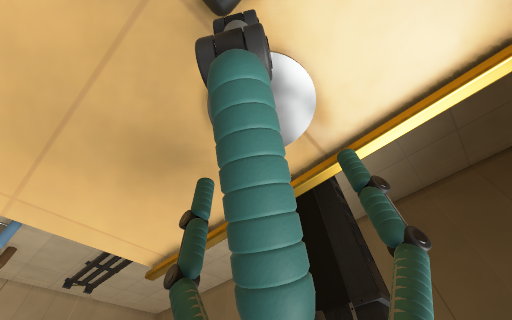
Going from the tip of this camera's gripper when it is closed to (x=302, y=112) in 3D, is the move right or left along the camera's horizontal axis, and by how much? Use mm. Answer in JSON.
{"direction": "right", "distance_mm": 32}

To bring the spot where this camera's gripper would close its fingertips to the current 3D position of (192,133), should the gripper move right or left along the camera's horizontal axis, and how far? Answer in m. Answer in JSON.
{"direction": "left", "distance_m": 0.065}

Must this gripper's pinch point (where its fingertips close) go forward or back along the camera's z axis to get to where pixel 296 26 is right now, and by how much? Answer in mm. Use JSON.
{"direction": "back", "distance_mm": 21}

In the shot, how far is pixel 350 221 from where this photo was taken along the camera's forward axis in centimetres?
78.3

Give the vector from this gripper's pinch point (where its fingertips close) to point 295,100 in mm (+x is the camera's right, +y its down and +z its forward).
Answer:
(25, -30, 9)

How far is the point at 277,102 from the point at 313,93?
30 mm

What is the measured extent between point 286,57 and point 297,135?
6.9 cm

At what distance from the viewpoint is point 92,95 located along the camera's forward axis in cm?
17.7

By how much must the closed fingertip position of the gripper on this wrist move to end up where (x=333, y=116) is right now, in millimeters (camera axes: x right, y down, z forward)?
(62, -20, 26)

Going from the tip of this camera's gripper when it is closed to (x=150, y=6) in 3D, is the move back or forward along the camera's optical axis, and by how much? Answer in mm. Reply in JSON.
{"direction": "back", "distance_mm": 32}

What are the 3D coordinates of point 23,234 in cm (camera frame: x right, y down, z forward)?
(-180.9, 58.0, 174.8)

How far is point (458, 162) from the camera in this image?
150.1cm

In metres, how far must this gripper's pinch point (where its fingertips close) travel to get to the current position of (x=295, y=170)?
0.080

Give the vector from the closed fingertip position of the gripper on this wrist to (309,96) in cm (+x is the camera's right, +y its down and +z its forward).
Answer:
(3.6, -3.3, 0.7)

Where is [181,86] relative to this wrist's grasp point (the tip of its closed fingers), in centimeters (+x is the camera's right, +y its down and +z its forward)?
(-6.6, -3.9, 0.1)

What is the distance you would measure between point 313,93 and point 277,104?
0.098 feet

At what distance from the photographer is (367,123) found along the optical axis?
0.681 feet

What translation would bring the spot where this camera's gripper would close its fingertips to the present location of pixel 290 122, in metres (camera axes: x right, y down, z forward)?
(0.023, -0.014, 0.022)

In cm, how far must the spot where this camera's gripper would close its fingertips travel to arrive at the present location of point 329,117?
6.7

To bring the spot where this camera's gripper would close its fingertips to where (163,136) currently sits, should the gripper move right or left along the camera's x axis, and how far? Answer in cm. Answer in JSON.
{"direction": "left", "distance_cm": 9.2}
